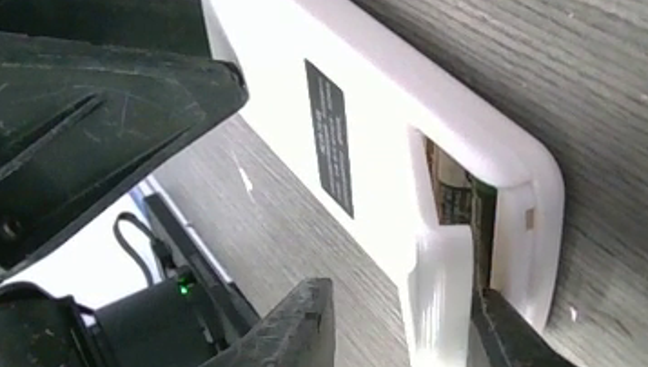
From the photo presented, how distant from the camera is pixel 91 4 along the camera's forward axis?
0.25 meters

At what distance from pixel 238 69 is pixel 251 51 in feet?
0.05

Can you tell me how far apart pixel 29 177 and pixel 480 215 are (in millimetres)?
130

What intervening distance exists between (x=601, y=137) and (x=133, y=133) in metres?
0.13

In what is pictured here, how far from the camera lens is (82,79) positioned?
0.20 m

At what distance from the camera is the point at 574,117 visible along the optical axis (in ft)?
0.42

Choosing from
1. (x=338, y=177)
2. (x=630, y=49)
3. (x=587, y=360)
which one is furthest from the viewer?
(x=338, y=177)

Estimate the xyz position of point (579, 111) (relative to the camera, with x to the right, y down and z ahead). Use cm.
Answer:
(4.2, -1.2, 12.6)

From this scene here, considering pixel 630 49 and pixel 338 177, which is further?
pixel 338 177

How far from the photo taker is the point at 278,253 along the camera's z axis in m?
0.33

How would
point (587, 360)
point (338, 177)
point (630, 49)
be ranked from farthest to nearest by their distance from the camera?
point (338, 177)
point (587, 360)
point (630, 49)

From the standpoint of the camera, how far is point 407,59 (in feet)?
0.52

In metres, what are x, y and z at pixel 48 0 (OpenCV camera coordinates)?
(-0.080, -0.054, 0.244)

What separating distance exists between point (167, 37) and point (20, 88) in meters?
0.06

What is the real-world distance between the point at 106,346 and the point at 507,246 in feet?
1.14

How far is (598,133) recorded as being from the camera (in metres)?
0.12

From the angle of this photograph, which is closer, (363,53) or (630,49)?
(630,49)

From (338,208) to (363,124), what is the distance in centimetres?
3.3

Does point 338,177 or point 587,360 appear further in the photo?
point 338,177

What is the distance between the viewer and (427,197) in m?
0.14

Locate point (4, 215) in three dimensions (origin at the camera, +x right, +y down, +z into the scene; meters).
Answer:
(-0.083, 0.009, 0.217)

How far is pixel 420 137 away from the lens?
14.7cm

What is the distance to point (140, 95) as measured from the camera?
0.21 m
